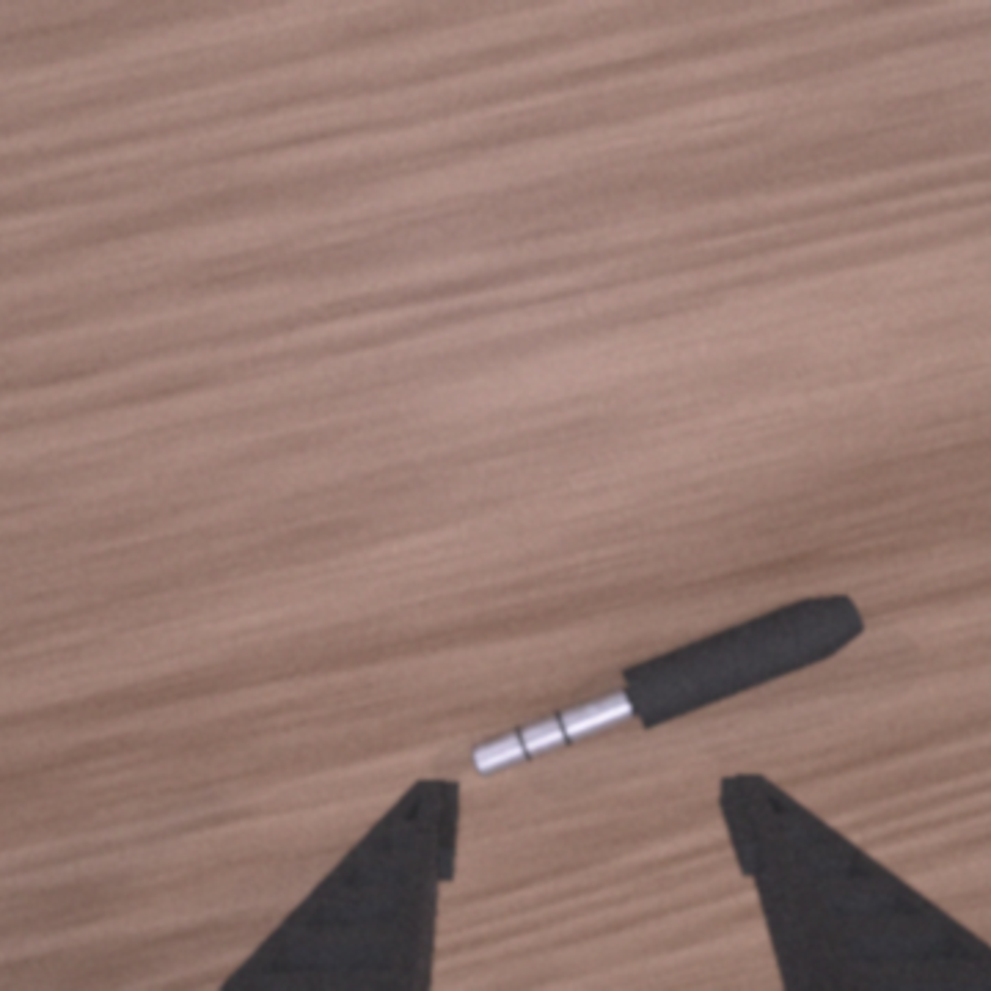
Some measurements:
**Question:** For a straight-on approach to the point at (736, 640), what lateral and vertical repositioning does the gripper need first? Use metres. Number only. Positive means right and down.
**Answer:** (+0.028, -0.004)

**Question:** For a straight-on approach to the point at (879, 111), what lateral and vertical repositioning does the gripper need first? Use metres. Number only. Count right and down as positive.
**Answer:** (+0.048, -0.089)

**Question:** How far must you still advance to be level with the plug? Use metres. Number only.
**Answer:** 0.031

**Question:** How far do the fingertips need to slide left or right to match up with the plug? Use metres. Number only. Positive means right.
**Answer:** +0.019

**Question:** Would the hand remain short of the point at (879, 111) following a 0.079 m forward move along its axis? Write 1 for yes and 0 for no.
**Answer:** 0

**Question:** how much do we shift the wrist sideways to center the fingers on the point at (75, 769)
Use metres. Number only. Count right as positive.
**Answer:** -0.088

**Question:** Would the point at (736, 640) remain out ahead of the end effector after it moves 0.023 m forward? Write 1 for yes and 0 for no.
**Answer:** 1

